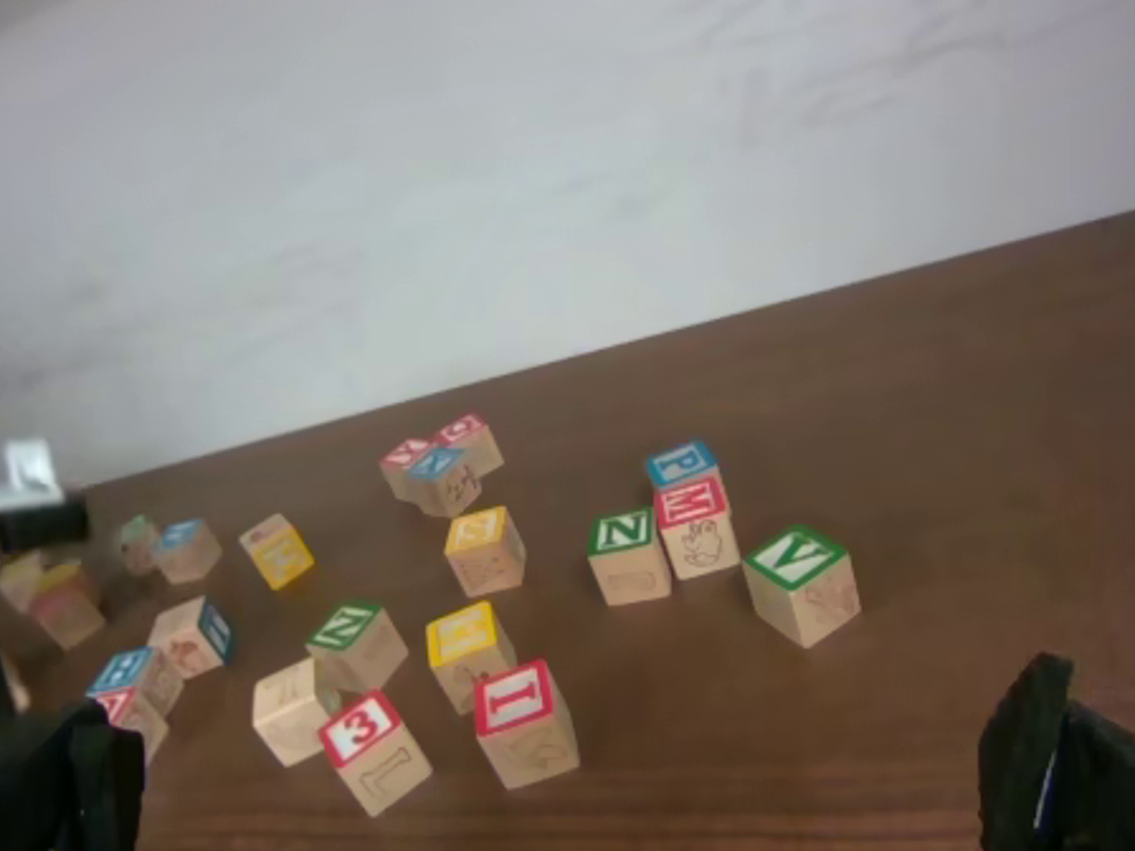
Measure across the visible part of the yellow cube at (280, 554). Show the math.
Physical size: about 3.9 cm
Edges: (261, 525), (296, 578)
Size in the image = sqrt((296 - 261)^2 + (578 - 525)^2) = 64 px
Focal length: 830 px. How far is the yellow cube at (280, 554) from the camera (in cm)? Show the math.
Distance = focal length * physical size / size in the image = 830 * 3.9 / 64 = 50.6 cm
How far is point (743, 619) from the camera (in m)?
0.342
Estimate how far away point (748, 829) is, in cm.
26.3
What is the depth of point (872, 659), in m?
0.301
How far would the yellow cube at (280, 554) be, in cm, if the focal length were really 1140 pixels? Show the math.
Distance = focal length * physical size / size in the image = 1140 * 3.9 / 64 = 69.5 cm
